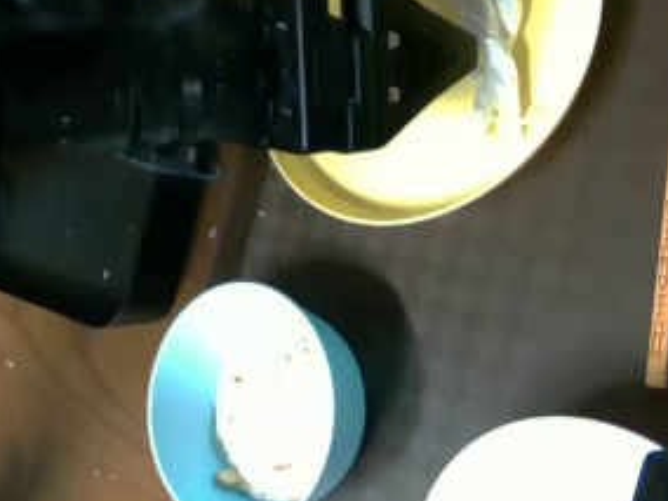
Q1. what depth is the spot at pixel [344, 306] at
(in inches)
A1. Approximately 15.5 in.

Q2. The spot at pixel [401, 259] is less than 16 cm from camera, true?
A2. No.

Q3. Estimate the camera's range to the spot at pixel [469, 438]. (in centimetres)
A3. Depth: 34.5 cm.

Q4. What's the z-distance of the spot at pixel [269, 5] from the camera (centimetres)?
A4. Close to 28.4 cm.

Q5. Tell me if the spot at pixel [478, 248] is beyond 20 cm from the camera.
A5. Yes.

